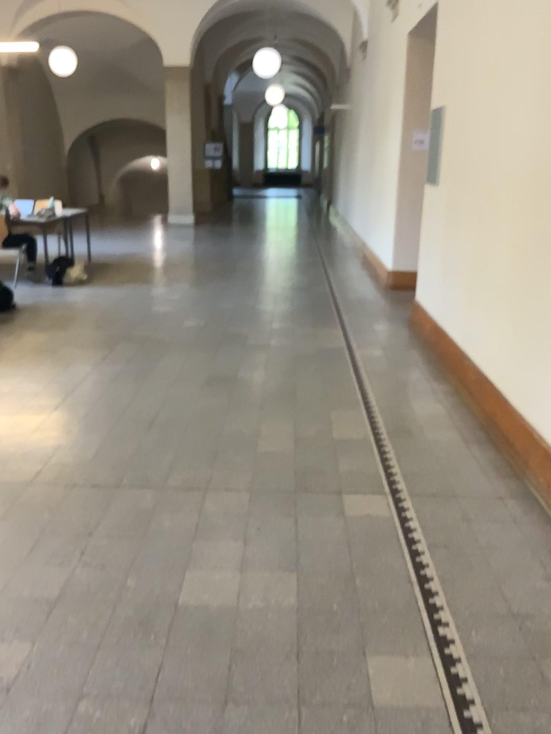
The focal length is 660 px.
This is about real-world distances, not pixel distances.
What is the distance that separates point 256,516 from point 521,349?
1584 mm

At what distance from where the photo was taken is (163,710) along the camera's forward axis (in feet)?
5.90

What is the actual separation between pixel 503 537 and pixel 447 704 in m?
0.96

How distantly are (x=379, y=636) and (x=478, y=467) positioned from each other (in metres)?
1.38

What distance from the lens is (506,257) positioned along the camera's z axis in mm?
3594

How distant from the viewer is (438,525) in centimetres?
273

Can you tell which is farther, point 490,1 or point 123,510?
point 490,1

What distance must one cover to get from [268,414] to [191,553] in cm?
146

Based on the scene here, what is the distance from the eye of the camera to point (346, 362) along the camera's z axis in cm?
489

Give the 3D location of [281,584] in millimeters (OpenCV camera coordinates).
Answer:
(19, 761, 2346)

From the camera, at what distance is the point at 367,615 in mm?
2193

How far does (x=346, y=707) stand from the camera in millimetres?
1820

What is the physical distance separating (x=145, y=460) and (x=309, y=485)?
2.69 feet

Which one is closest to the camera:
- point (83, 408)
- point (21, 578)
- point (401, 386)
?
point (21, 578)

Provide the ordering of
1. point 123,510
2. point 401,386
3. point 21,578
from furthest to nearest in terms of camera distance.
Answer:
point 401,386
point 123,510
point 21,578

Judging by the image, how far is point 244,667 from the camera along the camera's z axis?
1960 mm

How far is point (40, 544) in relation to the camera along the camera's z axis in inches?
100

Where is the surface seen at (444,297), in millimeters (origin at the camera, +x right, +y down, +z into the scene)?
(1267, -522, 4976)

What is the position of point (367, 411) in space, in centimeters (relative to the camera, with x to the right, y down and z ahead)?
(55, 26, 396)

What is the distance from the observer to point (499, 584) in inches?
93.1

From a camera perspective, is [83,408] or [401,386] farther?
[401,386]

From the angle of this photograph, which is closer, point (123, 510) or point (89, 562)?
point (89, 562)

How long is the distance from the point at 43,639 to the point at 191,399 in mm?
2165
